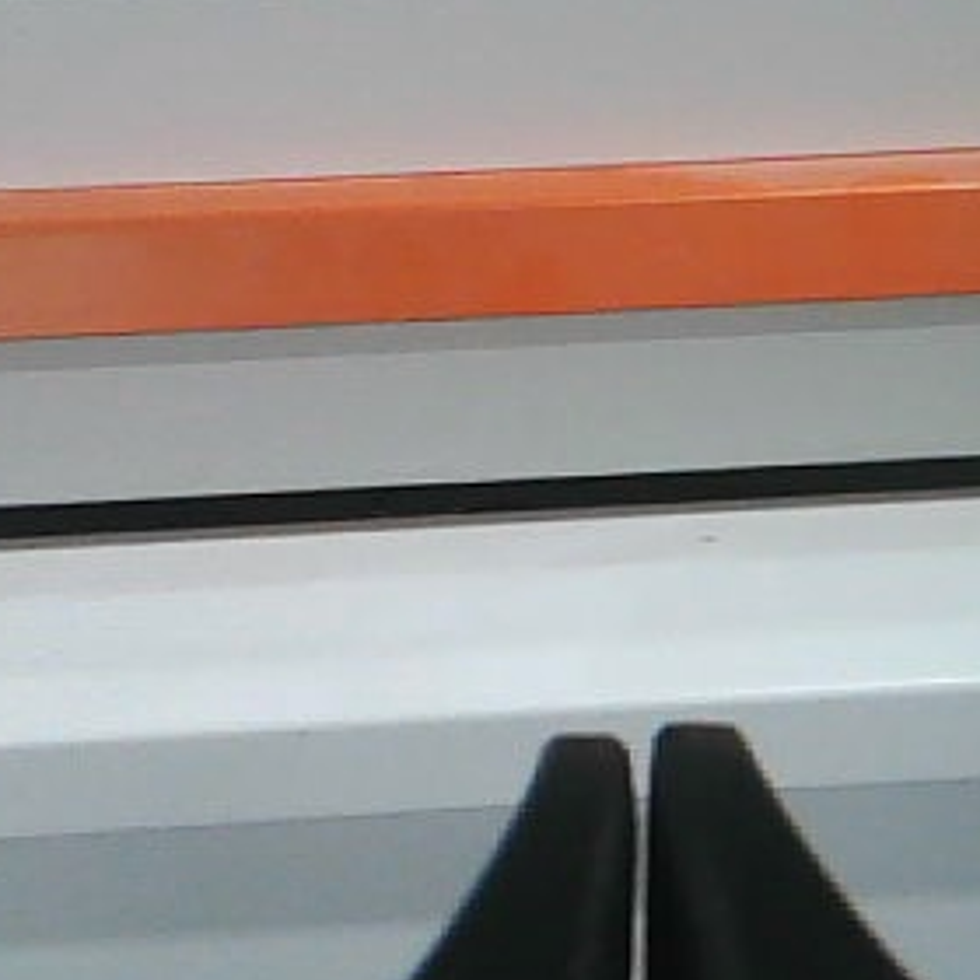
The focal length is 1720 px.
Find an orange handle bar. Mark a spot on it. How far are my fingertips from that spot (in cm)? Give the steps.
Where the fingertips would meet: pixel (636, 840), depth ≈ 12.0 cm
Orange handle bar: pixel (680, 239), depth ≈ 30.2 cm
Forward = object depth - fingertip depth = 30.2 - 12.0 = 18.2 cm
Right of the fingertips ≈ 0.8 cm
Down from the fingertips ≈ -6.0 cm
Total distance = √(forward² + right² + down²) = √(18.2² + 0.8² + (-6.0)²) = 19.2 cm
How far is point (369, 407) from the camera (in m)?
0.328
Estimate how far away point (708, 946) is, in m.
0.088
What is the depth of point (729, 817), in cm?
10.1
